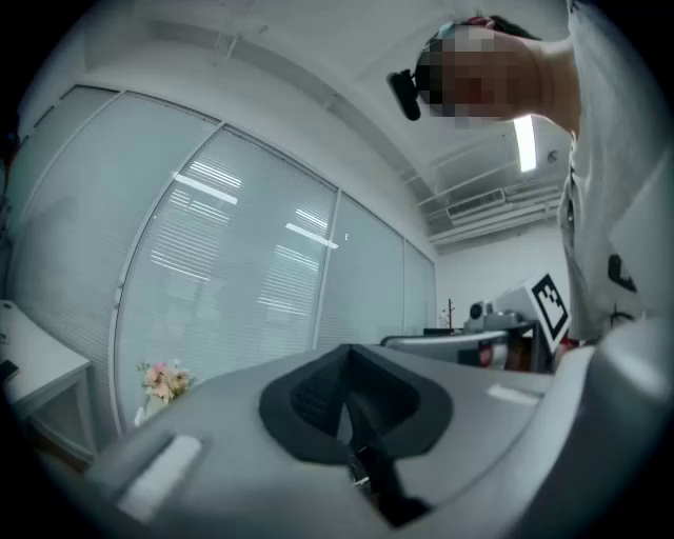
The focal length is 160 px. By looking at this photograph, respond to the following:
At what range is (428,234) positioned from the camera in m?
2.444

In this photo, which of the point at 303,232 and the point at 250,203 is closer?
the point at 250,203

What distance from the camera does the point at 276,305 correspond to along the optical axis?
874mm

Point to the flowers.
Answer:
(163, 381)

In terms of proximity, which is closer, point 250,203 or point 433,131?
point 250,203

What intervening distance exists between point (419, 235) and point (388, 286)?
3.925 ft

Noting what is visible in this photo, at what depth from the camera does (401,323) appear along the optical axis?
5.153ft

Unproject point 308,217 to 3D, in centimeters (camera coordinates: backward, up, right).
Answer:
(-110.5, 36.6, -23.1)

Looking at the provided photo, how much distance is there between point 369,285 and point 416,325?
95.2 cm

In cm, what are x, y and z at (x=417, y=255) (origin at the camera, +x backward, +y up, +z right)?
(-206.4, 17.6, 107.0)

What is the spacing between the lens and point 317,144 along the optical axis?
50.05 inches

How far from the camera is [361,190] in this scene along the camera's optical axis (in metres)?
1.540

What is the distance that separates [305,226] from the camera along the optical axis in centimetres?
108.1

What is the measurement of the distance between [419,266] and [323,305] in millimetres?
1586

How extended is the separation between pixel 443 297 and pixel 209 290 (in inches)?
111.68

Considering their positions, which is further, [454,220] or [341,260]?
[454,220]

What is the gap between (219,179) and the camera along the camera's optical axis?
75.1cm

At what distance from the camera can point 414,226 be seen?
7.048 feet
